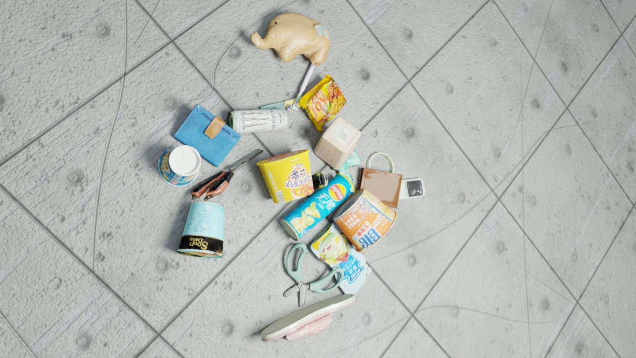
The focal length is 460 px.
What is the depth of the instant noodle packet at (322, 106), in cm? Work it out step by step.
Opposite edges: (308, 116), (340, 88)
True size across the view ≈ 11.7 cm
Size in the image = √((340 - 308)² + (116 - 88)²) = 43 px
Distance from the camera = focal length · true size / size in the image = 460 · 11.7 / 43 = 125.2 cm
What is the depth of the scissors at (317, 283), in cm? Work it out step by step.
Opposite edges: (284, 253), (336, 288)
True size across the view ≈ 16.4 cm
Size in the image = √((336 - 284)² + (288 - 253)²) = 63 px
Distance from the camera = focal length · true size / size in the image = 460 · 16.4 / 63 = 119.7 cm
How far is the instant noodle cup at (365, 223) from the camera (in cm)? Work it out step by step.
Opposite edges: (346, 237), (382, 202)
True size across the view ≈ 13.5 cm
Size in the image = √((382 - 346)² + (237 - 202)²) = 50 px
Distance from the camera = focal length · true size / size in the image = 460 · 13.5 / 50 = 124.2 cm
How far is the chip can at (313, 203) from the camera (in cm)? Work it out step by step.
Opposite edges: (286, 232), (350, 180)
True size across the view ≈ 22.0 cm
Size in the image = √((350 - 286)² + (232 - 180)²) = 82 px
Distance from the camera = focal length · true size / size in the image = 460 · 22.0 / 82 = 123.4 cm
